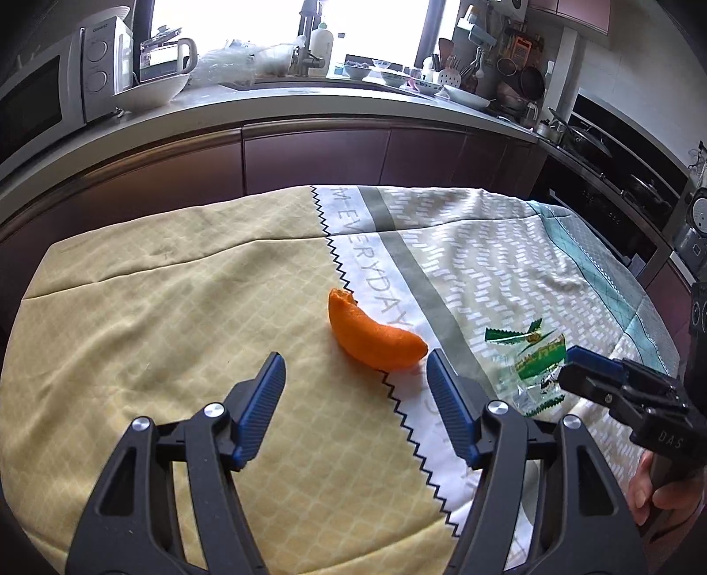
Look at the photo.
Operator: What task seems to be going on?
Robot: Someone seems to be using hand-held grippers to pick up items from a table.
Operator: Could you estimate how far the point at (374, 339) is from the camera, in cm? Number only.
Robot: 15.3
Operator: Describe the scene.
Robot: A table in a kitchen is covered with a patterned cloth in yellow, white and grey, with a curved orange object and a clear and green wrapper on it. Black gripper jaws with blue pads reach in from the bottom, and a second, hand-held gripper is at the right. Behind the table are a counter with a microwave, a sink under a window, and a stove.
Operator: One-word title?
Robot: Kitchen
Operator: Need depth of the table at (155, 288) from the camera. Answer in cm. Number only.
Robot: 17.1
